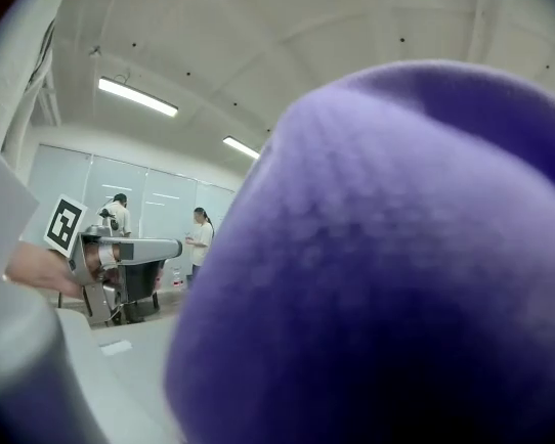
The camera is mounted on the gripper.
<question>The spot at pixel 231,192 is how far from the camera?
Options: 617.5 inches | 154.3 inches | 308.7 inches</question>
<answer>154.3 inches</answer>
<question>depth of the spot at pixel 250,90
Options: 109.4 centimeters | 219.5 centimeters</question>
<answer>219.5 centimeters</answer>
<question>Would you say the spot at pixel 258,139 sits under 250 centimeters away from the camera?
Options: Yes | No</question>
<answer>No</answer>
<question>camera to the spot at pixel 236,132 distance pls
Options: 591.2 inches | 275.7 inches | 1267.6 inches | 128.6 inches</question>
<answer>128.6 inches</answer>
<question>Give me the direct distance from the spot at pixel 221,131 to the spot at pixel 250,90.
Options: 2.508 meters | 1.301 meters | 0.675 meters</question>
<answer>1.301 meters</answer>
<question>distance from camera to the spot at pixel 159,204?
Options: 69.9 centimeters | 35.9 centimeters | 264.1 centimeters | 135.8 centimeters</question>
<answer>264.1 centimeters</answer>
